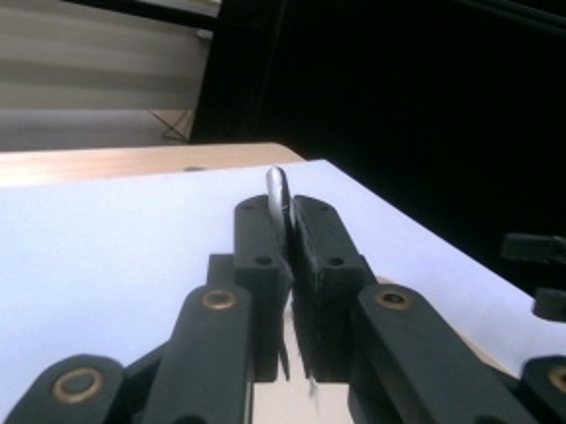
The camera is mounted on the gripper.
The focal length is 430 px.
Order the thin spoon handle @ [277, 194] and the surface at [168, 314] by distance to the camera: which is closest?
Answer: the thin spoon handle @ [277, 194]
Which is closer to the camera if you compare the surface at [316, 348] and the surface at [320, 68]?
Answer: the surface at [316, 348]
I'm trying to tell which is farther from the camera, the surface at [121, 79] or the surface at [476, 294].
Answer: the surface at [121, 79]
